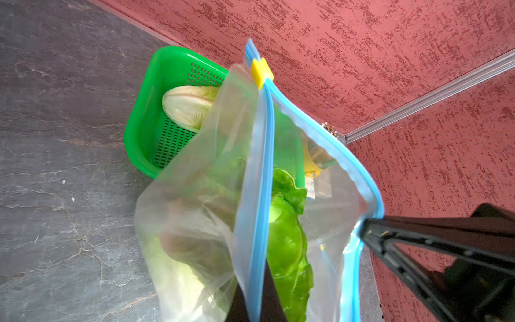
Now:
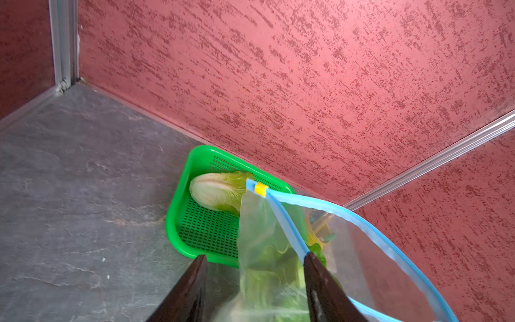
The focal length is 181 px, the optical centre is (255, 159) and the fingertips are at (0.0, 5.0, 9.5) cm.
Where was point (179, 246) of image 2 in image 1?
[142, 166]
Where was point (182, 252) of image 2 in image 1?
[146, 173]
